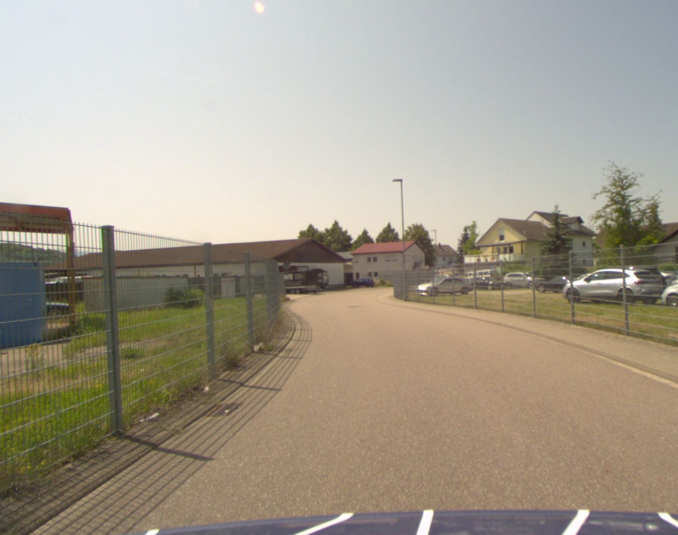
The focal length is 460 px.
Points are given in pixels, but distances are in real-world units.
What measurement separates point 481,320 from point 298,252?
45497mm

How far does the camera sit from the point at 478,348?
32.3ft

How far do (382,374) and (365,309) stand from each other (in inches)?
634

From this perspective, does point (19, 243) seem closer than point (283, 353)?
Yes

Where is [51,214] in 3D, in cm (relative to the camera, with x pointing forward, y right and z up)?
(1886, -992, 184)

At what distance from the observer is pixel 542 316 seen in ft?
50.8

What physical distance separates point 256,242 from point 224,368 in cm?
5922

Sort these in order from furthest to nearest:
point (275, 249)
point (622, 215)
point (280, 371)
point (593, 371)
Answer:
point (275, 249) → point (622, 215) → point (280, 371) → point (593, 371)

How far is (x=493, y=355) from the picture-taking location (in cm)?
887

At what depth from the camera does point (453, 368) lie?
7899 millimetres

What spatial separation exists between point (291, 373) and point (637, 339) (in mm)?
7286

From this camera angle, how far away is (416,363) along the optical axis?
8630 mm

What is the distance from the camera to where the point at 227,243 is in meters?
70.2

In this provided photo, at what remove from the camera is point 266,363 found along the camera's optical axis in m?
9.38

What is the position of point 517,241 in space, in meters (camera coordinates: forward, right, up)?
(61.08, 25.31, 3.60)

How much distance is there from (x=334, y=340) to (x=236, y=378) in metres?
4.58

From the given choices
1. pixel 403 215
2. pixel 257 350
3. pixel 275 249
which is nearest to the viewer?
pixel 257 350

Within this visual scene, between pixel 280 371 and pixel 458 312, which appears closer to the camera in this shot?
pixel 280 371

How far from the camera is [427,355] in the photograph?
9.35 m

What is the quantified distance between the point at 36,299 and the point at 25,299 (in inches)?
9.3

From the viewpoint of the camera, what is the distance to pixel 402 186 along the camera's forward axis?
28.4 metres

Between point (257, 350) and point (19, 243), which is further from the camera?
point (257, 350)

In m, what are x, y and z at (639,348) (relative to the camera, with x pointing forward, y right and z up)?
(8.15, 6.01, -1.63)
